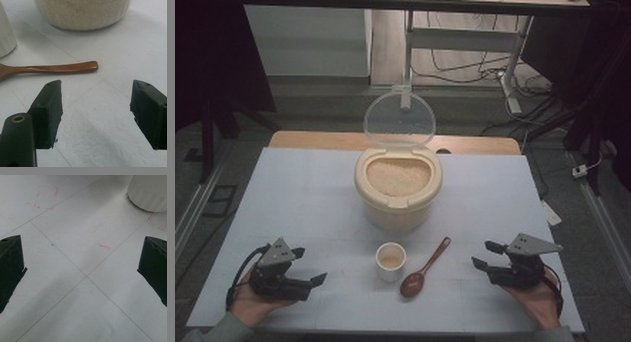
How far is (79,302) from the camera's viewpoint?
0.135m

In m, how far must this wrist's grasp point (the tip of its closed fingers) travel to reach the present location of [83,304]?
0.053

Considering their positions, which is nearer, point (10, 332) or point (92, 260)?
point (10, 332)

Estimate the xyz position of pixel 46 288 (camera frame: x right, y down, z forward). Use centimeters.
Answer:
(-3.4, 2.8, 13.6)

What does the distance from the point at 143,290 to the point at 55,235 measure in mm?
107

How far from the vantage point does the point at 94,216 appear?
0.620 ft

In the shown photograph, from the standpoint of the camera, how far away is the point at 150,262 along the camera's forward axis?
0.092 metres

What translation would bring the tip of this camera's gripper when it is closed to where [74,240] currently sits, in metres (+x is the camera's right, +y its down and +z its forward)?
(-0.006, -0.016, 0.060)

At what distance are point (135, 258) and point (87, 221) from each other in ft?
0.229

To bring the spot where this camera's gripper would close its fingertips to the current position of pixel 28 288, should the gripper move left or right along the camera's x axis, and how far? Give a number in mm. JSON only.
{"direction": "left", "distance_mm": 46}

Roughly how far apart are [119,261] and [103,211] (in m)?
0.073

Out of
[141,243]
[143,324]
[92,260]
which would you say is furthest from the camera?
[141,243]

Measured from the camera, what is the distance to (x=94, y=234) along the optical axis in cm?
17.6

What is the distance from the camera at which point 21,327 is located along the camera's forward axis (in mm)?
117

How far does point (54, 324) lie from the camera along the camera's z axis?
12.3cm

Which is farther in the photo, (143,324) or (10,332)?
(143,324)

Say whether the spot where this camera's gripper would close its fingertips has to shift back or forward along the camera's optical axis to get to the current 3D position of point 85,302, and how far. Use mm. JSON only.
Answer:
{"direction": "forward", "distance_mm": 28}

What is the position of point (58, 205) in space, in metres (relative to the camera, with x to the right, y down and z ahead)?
(-0.031, -0.066, 0.189)

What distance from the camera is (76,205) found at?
0.193 meters

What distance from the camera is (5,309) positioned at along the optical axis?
0.399 feet

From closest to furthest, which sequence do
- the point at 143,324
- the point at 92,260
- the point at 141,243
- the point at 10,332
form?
the point at 10,332, the point at 143,324, the point at 92,260, the point at 141,243

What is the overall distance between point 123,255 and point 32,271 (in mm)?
97

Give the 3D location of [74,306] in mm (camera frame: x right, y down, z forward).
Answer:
(-8, 42, 133)

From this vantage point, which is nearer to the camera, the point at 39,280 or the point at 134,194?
the point at 39,280

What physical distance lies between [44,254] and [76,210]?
73 millimetres

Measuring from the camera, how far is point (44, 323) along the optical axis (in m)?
0.122

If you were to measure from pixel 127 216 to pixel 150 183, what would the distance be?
0.141 feet
